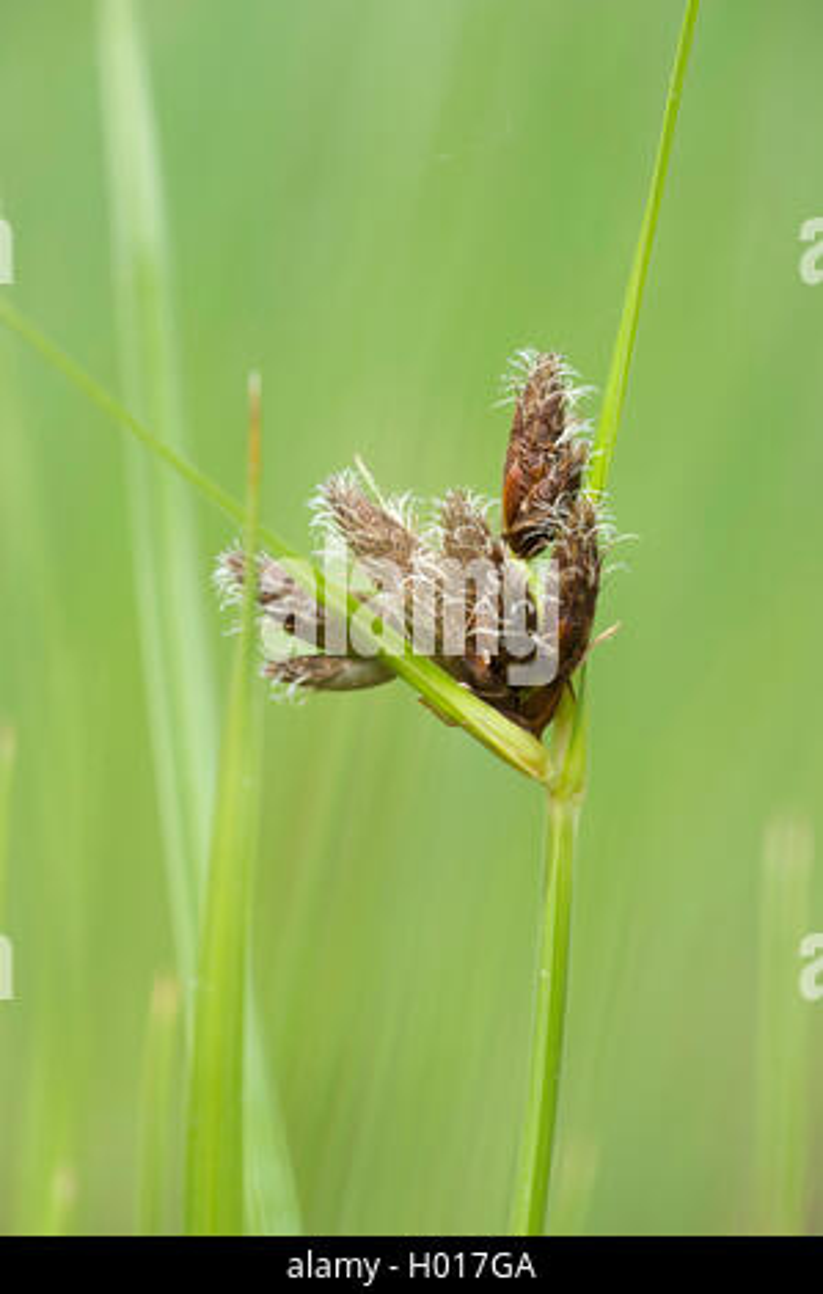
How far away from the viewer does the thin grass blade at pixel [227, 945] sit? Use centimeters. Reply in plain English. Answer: About 15.9 cm from the camera.
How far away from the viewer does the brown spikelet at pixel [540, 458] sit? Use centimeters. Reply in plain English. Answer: About 17.7 cm from the camera.
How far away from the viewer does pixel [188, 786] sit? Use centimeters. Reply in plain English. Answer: About 20.3 cm from the camera.
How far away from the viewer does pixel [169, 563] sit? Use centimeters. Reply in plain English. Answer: About 21.2 cm from the camera.
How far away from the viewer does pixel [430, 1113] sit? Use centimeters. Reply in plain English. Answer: About 23.0 cm from the camera.
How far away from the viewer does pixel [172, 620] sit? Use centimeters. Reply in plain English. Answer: About 20.9 cm from the camera.
